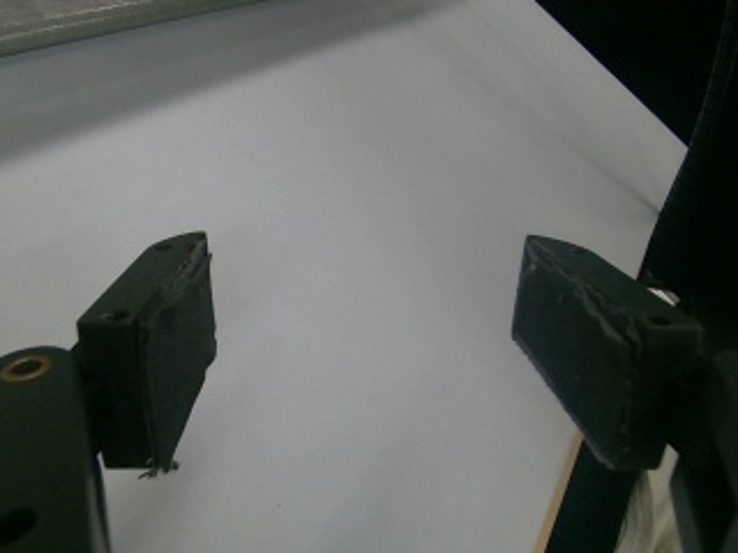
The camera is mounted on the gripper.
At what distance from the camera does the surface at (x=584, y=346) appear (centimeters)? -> 8.7 cm.
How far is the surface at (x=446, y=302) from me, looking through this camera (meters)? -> 0.243 m.
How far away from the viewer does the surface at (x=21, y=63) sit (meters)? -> 0.187 m.
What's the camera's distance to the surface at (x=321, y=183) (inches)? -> 9.4 in.
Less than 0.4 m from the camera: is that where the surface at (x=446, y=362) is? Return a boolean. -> True
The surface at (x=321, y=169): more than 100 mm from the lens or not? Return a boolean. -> True
